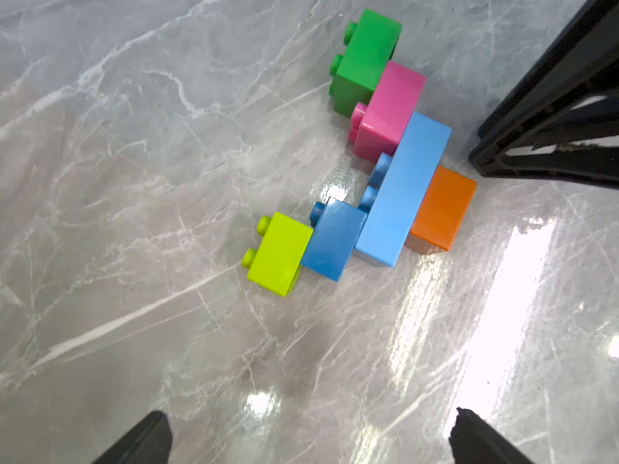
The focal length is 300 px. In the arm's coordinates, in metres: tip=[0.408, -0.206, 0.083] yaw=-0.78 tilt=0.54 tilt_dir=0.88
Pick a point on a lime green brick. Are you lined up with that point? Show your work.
Lime green brick: pixel (273, 262)
Where the gripper would land: (318, 367)
Error right in the picture ≈ -0.020 m
Error up in the picture ≈ 0.051 m
Picture right, in the arm's axes = (cos(yaw), sin(yaw)) = (cos(-0.78), sin(-0.78)) = (0.711, -0.703)
Picture up, in the arm's axes = (-sin(yaw), cos(yaw)) = (0.703, 0.711)
Move = error right × picture right + error up × picture up = -0.020 × (0.711, -0.703) + 0.051 × (0.703, 0.711) = (0.022, 0.050) m
Goal = tip + move = (0.408, -0.206) + (0.022, 0.050) = (0.430, -0.156) m
Length of the move = √(0.022² + 0.050²) = 0.055 m
Lined up (within 0.02 m)? 0.055 ≥ 0.02, so no
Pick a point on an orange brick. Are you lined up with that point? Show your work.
Orange brick: pixel (452, 189)
Where the gripper would land: (318, 367)
Error right in the picture ≈ 0.061 m
Error up in the picture ≈ 0.081 m
Picture right, in the arm's axes = (cos(yaw), sin(yaw)) = (cos(-0.78), sin(-0.78)) = (0.711, -0.703)
Picture up, in the arm's axes = (-sin(yaw), cos(yaw)) = (0.703, 0.711)
Move = error right × picture right + error up × picture up = 0.061 × (0.711, -0.703) + 0.081 × (0.703, 0.711) = (0.100, 0.015) m
Goal = tip + move = (0.408, -0.206) + (0.100, 0.015) = (0.508, -0.191) m
Length of the move = √(0.100² + 0.015²) = 0.101 m
Lined up (within 0.02 m)? 0.101 ≥ 0.02, so no
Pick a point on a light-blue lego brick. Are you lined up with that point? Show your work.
Light-blue lego brick: pixel (393, 202)
Where the gripper would land: (318, 367)
Error right in the picture ≈ 0.034 m
Error up in the picture ≈ 0.076 m
Picture right, in the arm's axes = (cos(yaw), sin(yaw)) = (cos(-0.78), sin(-0.78)) = (0.711, -0.703)
Picture up, in the arm's axes = (-sin(yaw), cos(yaw)) = (0.703, 0.711)
Move = error right × picture right + error up × picture up = 0.034 × (0.711, -0.703) + 0.076 × (0.703, 0.711) = (0.078, 0.030) m
Goal = tip + move = (0.408, -0.206) + (0.078, 0.030) = (0.486, -0.176) m
Length of the move = √(0.078² + 0.030²) = 0.084 m
Lined up (within 0.02 m)? 0.084 ≥ 0.02, so no
